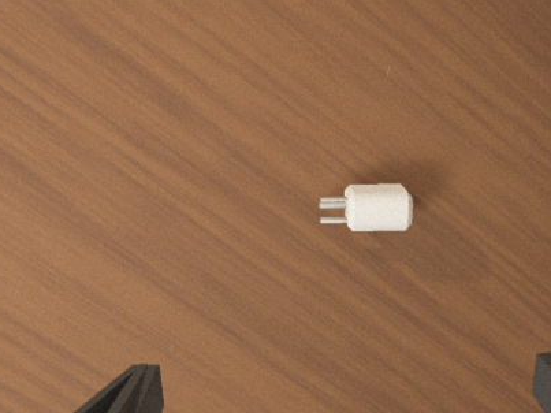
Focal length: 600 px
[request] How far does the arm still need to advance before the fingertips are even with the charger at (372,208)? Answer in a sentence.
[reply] Along the gripper's pointing direction, the charger at (372,208) lies ahead of the fingertips by 8.6 in.
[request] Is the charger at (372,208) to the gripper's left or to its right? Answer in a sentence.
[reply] To center on the charger at (372,208), the arm must translate right.
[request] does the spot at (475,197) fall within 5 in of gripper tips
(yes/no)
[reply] no
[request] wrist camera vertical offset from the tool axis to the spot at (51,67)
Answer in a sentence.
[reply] Measured in the wrist cam image, the spot at (51,67)'s vertical distance from the end effector's aim line is 2.4 in up.
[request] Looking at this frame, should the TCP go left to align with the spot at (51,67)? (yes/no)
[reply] yes
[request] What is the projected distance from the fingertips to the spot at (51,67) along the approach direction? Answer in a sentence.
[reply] In the gripper's forward direction, the gap from the tips to the spot at (51,67) measures 10.1 in.
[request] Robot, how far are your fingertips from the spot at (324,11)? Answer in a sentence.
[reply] Distance from the claw tips to the spot at (324,11) is estimated at 10.7 in.
